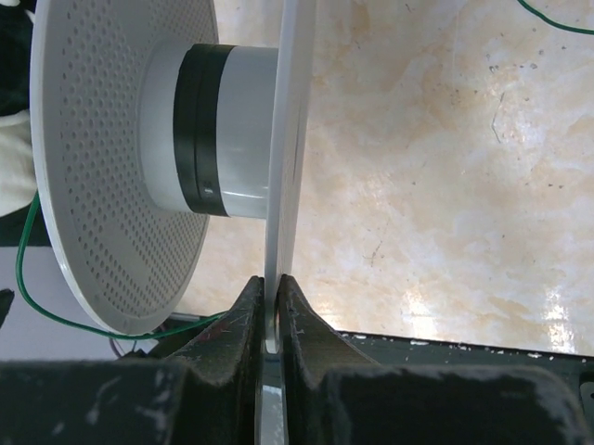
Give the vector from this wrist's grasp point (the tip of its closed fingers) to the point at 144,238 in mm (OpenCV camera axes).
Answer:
(-58, -14, 24)

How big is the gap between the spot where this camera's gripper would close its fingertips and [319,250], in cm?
24.3

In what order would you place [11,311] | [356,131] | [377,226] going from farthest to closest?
[11,311] → [377,226] → [356,131]

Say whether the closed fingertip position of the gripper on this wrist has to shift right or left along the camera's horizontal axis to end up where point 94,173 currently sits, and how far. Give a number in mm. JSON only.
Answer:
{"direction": "left", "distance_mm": 61}

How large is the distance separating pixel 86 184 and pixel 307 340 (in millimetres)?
96

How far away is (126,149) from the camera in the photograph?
15.1cm

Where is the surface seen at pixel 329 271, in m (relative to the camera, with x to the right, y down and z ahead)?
(0.031, 0.048, 0.398)

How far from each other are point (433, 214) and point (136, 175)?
8.78 inches

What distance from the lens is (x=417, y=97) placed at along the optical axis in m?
0.269

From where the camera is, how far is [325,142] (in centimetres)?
32.3

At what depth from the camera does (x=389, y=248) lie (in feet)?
1.132

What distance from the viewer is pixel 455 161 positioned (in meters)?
0.278

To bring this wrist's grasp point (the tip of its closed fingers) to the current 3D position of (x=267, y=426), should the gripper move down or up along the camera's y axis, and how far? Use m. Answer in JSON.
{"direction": "down", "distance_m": 0.298}

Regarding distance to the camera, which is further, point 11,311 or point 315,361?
point 11,311

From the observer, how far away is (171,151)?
0.159 metres

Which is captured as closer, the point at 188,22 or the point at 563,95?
the point at 188,22

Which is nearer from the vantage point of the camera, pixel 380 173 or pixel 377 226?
pixel 380 173

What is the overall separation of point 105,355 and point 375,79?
815 millimetres

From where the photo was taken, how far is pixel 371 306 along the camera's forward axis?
392mm

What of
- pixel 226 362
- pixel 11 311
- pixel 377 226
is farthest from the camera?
pixel 11 311

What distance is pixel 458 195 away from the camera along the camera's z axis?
289mm

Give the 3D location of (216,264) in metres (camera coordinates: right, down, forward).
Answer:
(-0.100, 0.053, 0.497)

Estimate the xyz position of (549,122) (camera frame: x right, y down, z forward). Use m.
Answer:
(0.148, -0.058, 0.237)

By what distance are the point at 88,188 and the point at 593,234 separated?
0.934 ft

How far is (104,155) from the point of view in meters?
0.140

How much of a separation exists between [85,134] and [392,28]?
0.204m

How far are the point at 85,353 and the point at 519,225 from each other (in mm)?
829
